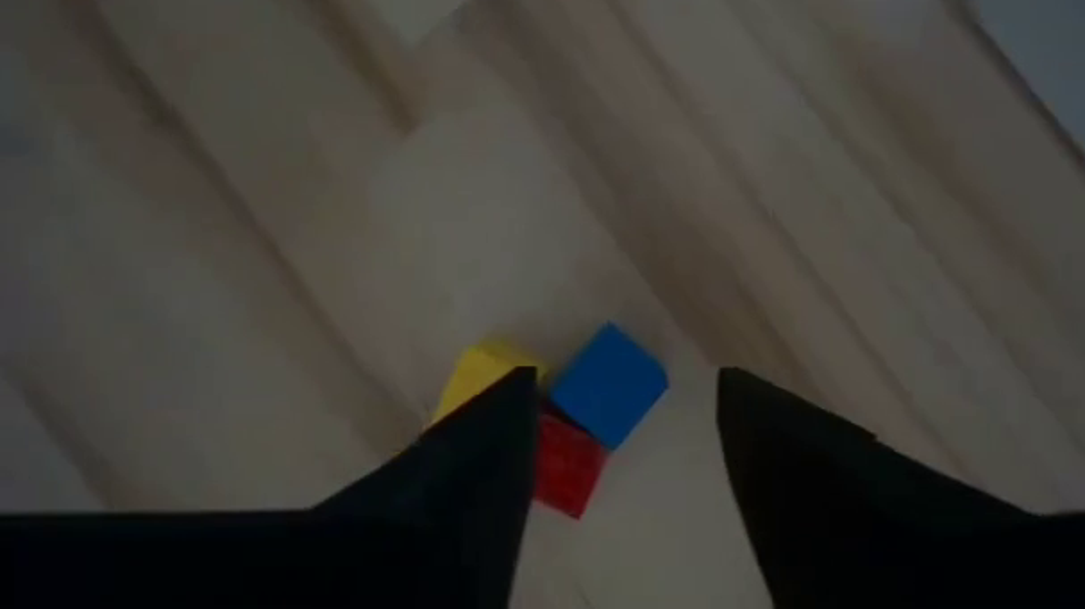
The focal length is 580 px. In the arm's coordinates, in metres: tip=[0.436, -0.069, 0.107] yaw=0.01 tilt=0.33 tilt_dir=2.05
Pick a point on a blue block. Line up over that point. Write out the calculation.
Blue block: at (610, 386)
Where the gripper would land: (652, 320)
Error right in the image: about -0.013 m
Error up in the image: about -0.020 m
Image right, in the arm's axes = (cos(yaw), sin(yaw)) = (cos(0.01), sin(0.01)) = (1.000, 0.010)
Image up, in the arm's axes = (-sin(yaw), cos(yaw)) = (-0.010, 1.000)
Move = error right * image right + error up * image up = -0.013 * (1.000, 0.010) + (-0.020) * (-0.010, 1.000) = (-0.013, -0.020) m
Target = tip + move = (0.436, -0.069) + (-0.013, -0.020) = (0.423, -0.089) m
Length of the move = sqrt((-0.013)^2 + (-0.020)^2) = 0.024 m
Lined up before moving (within 0.02 m)? 0.024 >= 0.02, so no
